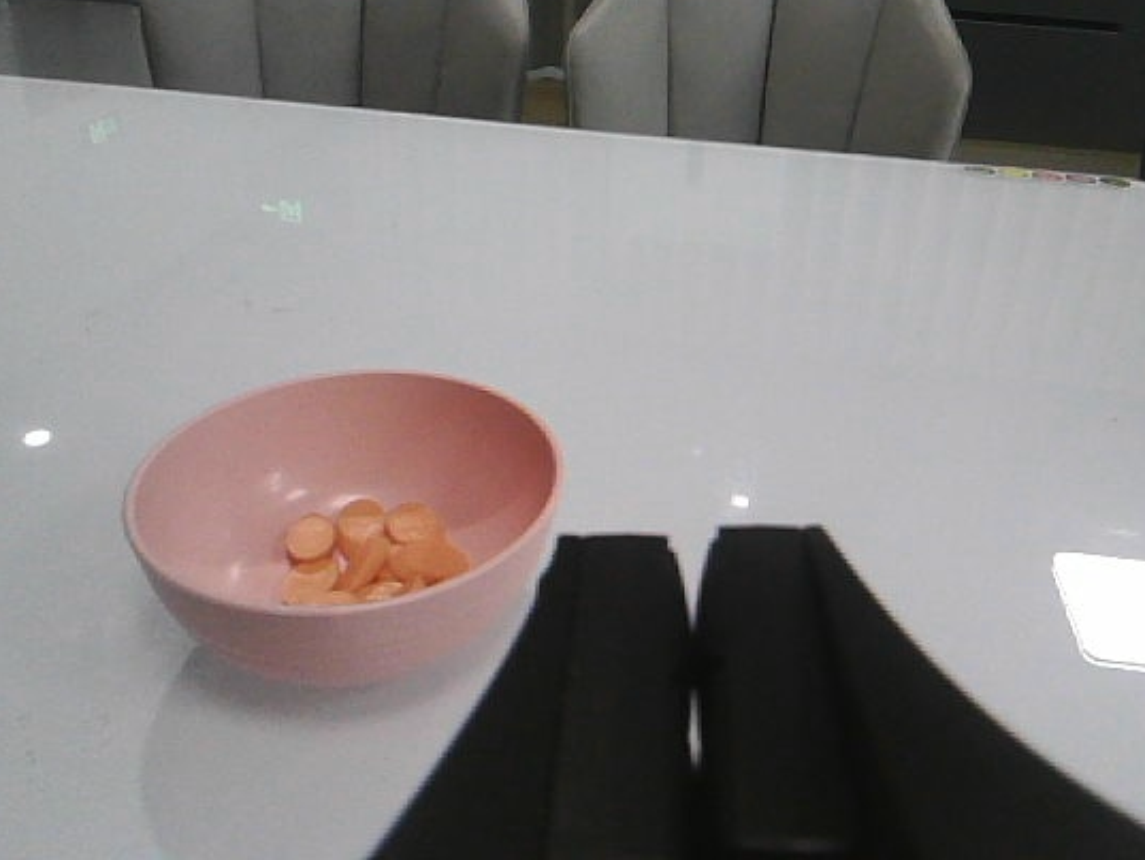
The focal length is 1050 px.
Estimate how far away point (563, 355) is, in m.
0.547
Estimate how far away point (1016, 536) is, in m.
0.437
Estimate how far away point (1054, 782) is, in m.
0.073
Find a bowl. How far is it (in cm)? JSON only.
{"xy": [282, 453], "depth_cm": 37.9}
